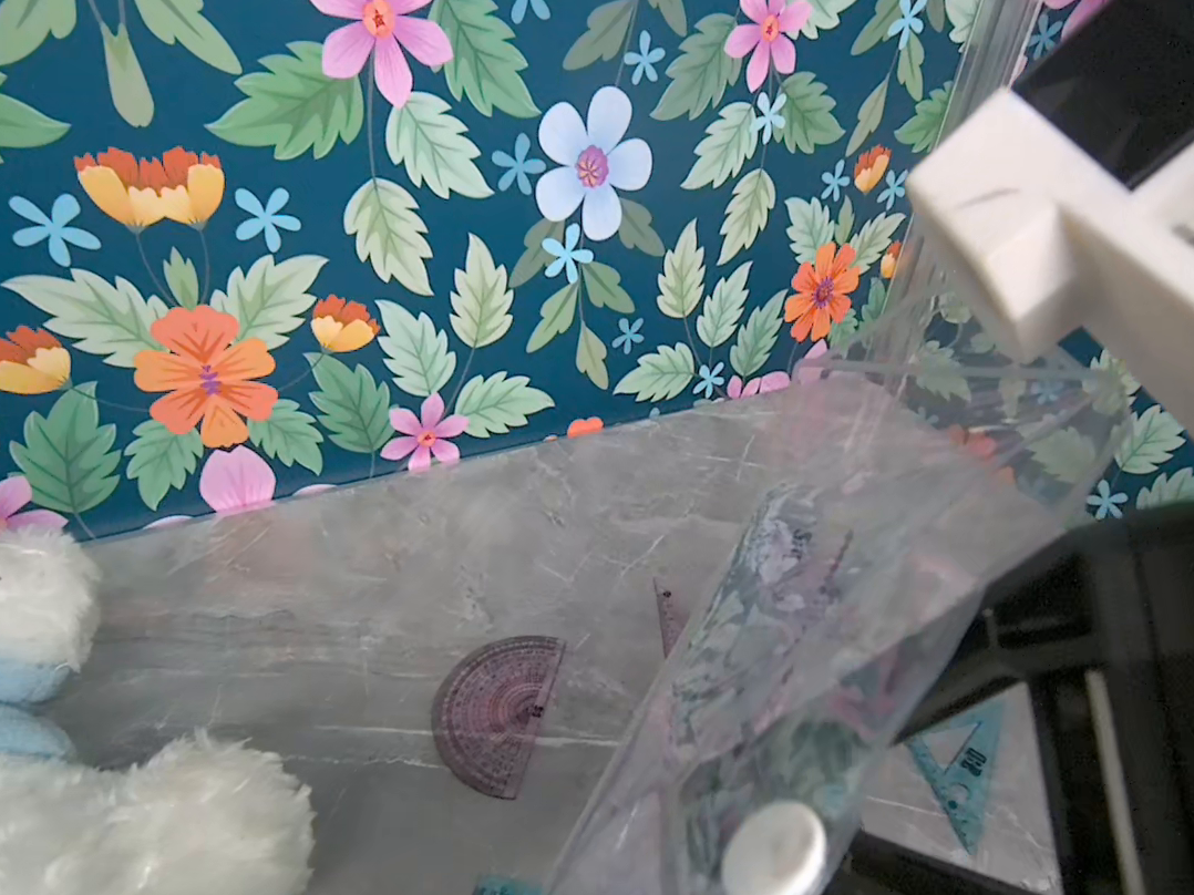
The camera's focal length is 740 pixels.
**Question:** The purple protractor at column 496, row 690, length end to end?
**Answer:** About 8.3 cm

**Question:** To grasp the purple protractor at column 496, row 690, what opening width is needed?
**Answer:** About 5.8 cm

**Question:** What's the distance to the purple protractor at column 496, row 690 from the camera position?
**Answer:** About 40.6 cm

